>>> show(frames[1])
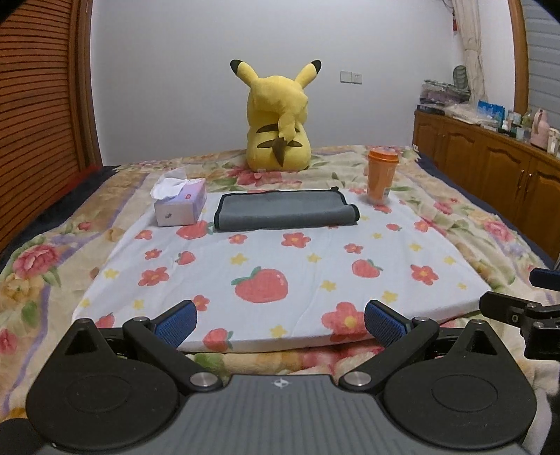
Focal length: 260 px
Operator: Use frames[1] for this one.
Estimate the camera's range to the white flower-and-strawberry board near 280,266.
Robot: 40.3 cm
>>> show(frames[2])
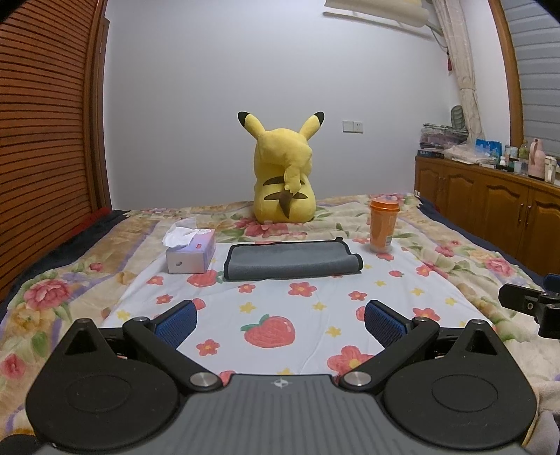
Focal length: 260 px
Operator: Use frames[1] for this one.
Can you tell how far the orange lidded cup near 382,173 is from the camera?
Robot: 57.0 cm
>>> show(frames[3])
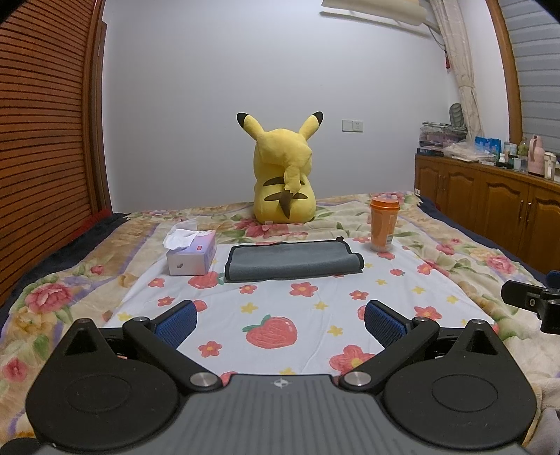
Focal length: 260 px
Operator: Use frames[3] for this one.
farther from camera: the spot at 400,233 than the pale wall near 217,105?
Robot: no
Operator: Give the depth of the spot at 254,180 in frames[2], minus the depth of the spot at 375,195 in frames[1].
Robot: 122.1 cm
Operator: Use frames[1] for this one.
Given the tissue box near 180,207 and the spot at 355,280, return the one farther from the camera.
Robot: the tissue box near 180,207
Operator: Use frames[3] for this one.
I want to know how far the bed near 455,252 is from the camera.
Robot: 66.1 cm
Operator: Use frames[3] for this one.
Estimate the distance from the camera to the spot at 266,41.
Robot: 147.0 cm
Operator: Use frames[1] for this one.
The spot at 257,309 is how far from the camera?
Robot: 32.5 cm
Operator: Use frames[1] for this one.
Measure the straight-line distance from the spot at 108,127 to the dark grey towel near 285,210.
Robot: 180.7 cm
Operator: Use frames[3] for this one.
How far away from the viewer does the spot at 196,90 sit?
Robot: 154.5 cm
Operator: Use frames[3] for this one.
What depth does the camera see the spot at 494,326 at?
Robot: 31.6 cm
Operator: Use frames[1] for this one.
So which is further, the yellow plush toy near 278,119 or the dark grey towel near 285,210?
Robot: the yellow plush toy
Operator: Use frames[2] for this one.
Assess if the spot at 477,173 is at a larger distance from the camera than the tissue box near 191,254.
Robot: yes
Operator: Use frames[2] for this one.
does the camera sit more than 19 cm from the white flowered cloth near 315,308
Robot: yes
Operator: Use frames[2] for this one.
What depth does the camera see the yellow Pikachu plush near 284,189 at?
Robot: 86.1 cm
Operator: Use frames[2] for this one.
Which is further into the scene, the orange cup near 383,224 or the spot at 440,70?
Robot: the spot at 440,70
